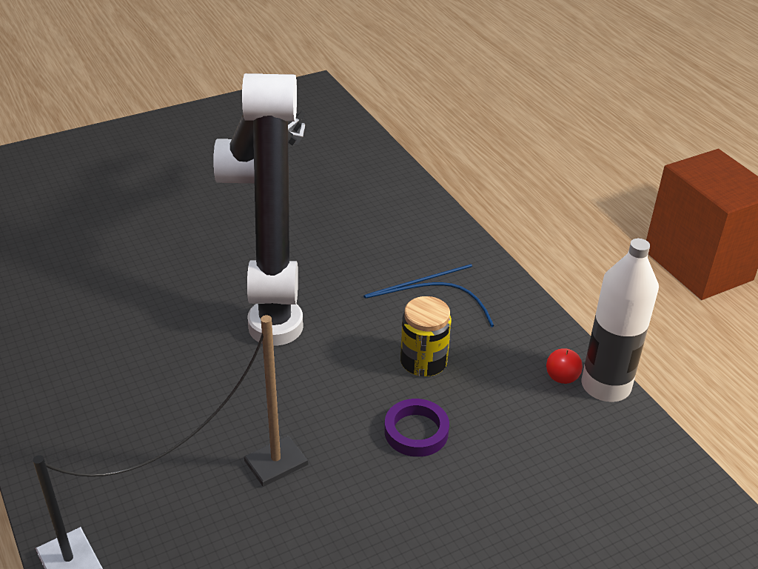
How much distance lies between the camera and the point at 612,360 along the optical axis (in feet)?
5.448

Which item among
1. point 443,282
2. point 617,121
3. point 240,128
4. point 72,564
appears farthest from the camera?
point 617,121

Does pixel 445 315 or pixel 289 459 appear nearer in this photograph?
pixel 289 459

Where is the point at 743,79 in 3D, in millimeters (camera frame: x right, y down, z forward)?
(1515, -850, 4139)

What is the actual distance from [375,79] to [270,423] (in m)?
2.753

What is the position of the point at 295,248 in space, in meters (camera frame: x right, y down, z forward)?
(-0.170, -0.073, 2.029)

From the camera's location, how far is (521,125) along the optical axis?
3.822 metres

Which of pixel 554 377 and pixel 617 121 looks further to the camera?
pixel 617 121

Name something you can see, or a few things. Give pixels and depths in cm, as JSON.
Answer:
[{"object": "bottle", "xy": [620, 325], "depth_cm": 161.0}]

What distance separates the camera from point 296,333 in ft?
5.951

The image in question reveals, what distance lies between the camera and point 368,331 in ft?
6.053

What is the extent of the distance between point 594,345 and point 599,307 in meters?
0.075

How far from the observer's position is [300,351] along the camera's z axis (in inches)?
70.89

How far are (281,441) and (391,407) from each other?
0.632 ft

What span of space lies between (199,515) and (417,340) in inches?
18.15

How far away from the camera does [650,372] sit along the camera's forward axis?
2819mm

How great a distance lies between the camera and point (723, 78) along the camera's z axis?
4.145 meters

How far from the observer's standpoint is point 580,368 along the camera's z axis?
1728 mm
